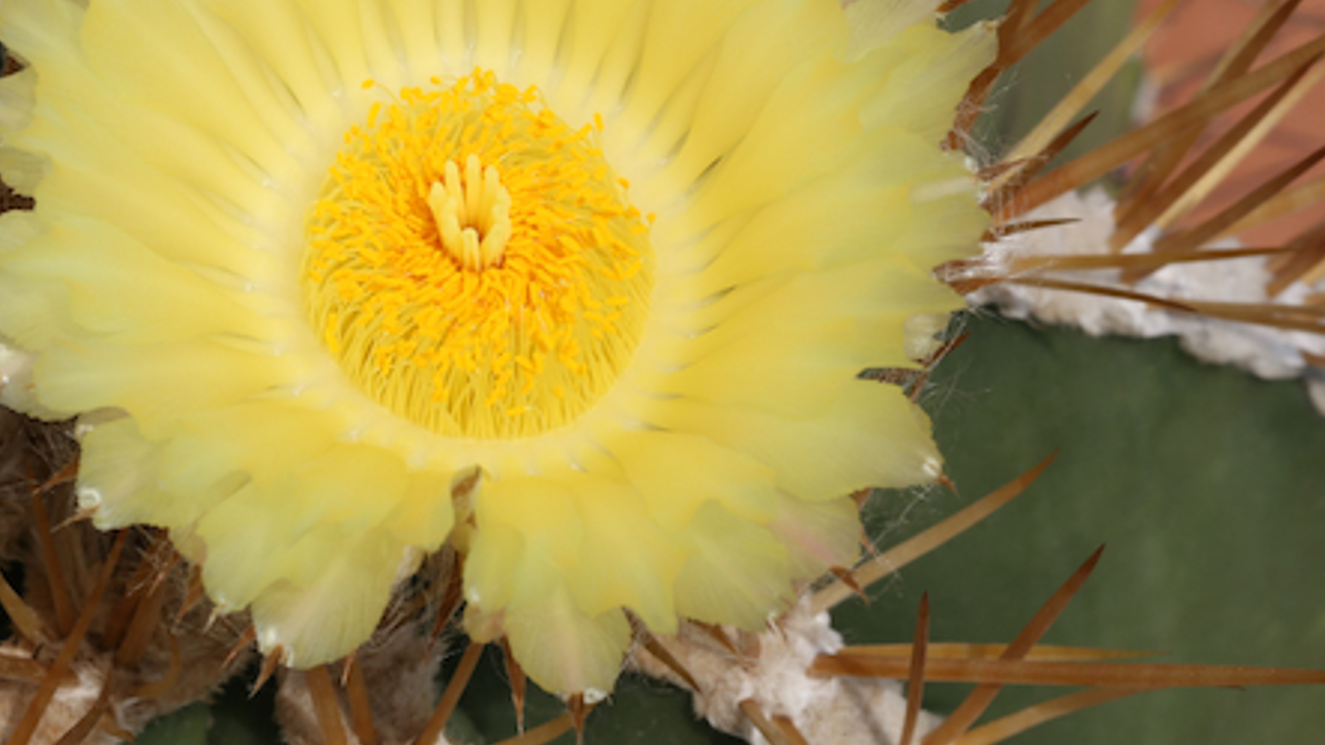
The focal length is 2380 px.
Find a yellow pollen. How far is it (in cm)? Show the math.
Position in the image: (477, 261)
Endpoints: (393, 100), (560, 423)
Span in the image = √((560 − 393)² + (423 − 100)²) = 364 px
Actual span ≈ 2.8 cm
Depth = focal length × actual span ÷ span in the image = 2380 × 2.8 ÷ 364 = 18.3 cm
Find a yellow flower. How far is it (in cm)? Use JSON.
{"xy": [477, 186], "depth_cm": 18.2}
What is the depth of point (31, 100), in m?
0.161
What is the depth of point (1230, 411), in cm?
20.9
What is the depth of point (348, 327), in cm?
18.4
